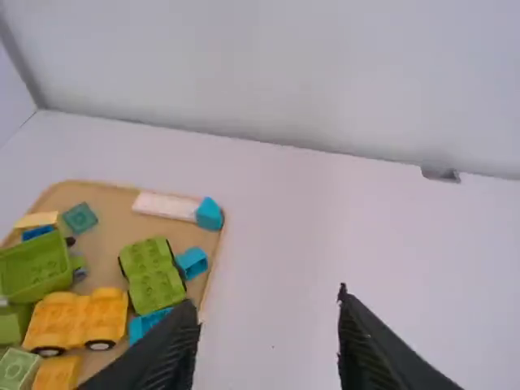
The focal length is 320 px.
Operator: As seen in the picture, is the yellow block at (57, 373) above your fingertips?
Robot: No.
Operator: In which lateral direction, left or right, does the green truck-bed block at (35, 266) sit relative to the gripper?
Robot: For the green truck-bed block at (35, 266), it's left.
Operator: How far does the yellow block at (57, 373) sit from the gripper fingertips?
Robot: Looks like 31.4 cm.
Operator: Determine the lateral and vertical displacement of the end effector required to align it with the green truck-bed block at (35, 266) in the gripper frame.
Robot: You'd move 25.4 cm to the left and 14.7 cm down.
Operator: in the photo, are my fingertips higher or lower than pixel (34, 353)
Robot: The fingertips are higher in the photo.
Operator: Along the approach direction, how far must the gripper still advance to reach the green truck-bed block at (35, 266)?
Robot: 20.6 cm ahead.
